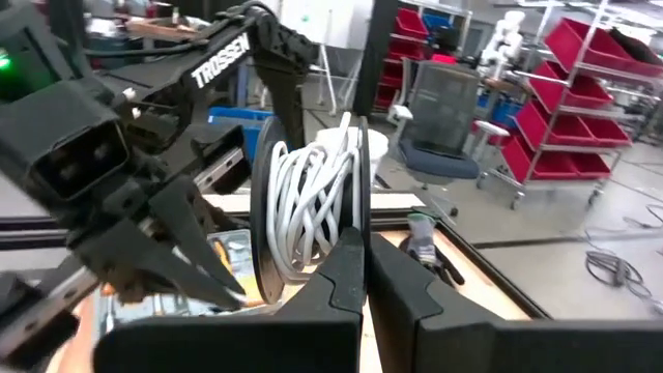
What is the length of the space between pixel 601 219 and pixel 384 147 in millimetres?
2495

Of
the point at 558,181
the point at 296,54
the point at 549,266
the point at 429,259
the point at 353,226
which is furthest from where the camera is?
the point at 558,181

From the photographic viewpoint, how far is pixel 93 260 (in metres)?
0.171

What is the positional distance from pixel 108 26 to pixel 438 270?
2210mm

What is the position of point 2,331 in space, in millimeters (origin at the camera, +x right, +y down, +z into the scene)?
(-163, 71, 165)

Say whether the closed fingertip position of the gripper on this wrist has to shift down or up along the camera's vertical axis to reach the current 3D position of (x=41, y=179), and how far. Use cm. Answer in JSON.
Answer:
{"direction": "up", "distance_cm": 2.3}

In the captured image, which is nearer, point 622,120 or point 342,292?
point 342,292

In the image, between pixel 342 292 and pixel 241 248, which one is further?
pixel 241 248

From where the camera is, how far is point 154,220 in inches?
7.96

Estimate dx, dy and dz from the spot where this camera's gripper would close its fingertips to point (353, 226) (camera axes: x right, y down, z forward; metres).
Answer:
(-0.004, -0.006, 0.004)

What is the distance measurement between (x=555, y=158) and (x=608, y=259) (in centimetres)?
94.9

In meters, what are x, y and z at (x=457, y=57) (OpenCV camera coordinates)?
(1.451, -1.527, 3.895)

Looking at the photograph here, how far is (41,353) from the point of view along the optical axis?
18.7 centimetres

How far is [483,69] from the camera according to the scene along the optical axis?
3134 millimetres

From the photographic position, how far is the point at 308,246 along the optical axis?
117 millimetres

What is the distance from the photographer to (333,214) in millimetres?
116

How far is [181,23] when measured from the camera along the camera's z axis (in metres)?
2.164

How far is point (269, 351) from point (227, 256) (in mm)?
585

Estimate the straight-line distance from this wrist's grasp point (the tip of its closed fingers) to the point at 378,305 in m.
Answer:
0.028

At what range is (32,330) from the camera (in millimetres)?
172

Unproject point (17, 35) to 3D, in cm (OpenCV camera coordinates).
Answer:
(-17.3, -8.3, 18.2)

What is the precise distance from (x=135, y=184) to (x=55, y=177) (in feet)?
0.125

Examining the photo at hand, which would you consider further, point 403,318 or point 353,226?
point 353,226

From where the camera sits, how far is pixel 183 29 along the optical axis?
2040 millimetres

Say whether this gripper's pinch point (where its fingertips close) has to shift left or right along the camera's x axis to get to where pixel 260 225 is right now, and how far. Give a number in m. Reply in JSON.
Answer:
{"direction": "left", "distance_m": 0.035}

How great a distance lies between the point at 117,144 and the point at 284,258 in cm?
13.4

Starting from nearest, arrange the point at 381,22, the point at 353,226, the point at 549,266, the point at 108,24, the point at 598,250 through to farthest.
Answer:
the point at 353,226
the point at 108,24
the point at 549,266
the point at 598,250
the point at 381,22
